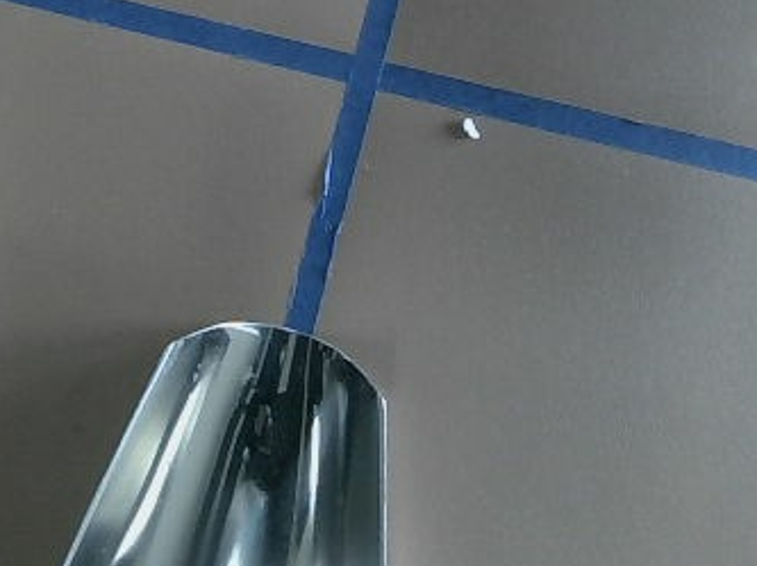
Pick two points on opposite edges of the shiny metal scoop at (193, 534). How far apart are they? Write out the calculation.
Real span ≈ 9.2 cm
Edges: (78, 534), (383, 534)
Apparent span = 383 − 78 = 305 px
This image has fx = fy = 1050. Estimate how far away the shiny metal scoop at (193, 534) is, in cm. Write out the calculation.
Depth = focal length × real span / apparent span = 1050 × 9.2 / 305 = 31.7 cm
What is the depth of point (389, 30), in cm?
35.3
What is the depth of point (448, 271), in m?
0.34
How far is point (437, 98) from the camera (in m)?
0.35
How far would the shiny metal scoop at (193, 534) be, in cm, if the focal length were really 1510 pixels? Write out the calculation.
Depth = focal length × real span / apparent span = 1510 × 9.2 / 305 = 45.5 cm
